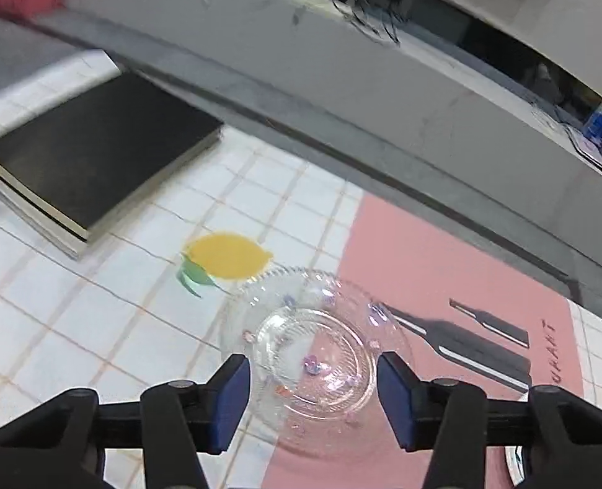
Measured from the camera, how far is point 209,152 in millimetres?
456

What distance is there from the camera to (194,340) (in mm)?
309

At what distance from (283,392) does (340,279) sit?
126 mm

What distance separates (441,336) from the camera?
0.392 m

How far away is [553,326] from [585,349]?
5.5 cm

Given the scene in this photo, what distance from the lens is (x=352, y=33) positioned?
51.22 inches

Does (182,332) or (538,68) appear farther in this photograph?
(538,68)

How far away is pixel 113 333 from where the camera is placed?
0.289m

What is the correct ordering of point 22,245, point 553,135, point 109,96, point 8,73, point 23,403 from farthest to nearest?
1. point 553,135
2. point 8,73
3. point 109,96
4. point 22,245
5. point 23,403

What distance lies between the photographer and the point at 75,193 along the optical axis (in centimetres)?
32.6

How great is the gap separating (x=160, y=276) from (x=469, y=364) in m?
0.269

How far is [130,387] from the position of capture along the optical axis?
0.880ft

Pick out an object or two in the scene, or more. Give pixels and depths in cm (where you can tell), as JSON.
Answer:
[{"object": "black book", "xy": [98, 156], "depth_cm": 36.1}, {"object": "clear glass plate", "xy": [318, 361]}]

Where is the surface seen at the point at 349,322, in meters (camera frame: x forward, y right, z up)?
(0.367, 0.039, -0.063)

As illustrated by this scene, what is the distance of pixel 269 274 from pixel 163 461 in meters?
0.305

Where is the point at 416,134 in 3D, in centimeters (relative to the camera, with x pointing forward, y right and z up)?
(144.8, 37.6, 35.9)

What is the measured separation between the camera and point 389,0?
1409 millimetres

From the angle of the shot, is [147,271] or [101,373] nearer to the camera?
[101,373]
